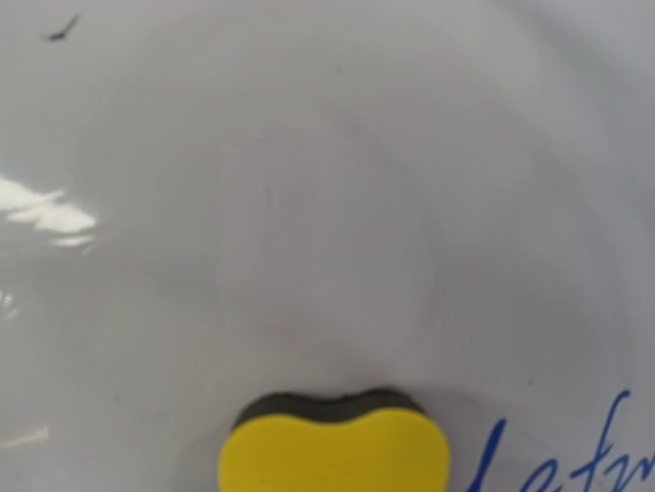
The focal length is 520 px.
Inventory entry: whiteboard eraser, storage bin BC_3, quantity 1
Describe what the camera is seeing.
The view shows a pale, glossy surface with a few bright reflections and small dark marks. A rounded object with a dark layer and a bright, flat face is at the bottom edge, partly cut off. Some handwriting is partly visible in the lower right corner.
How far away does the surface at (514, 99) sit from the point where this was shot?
10.4 cm.
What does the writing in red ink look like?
The writing is blue, not red.
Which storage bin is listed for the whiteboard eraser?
BC_3
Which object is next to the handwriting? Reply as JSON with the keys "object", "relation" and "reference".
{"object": "yellow and black sponge-like object", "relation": "next to", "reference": "handwriting"}
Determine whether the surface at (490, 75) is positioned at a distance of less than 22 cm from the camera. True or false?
true
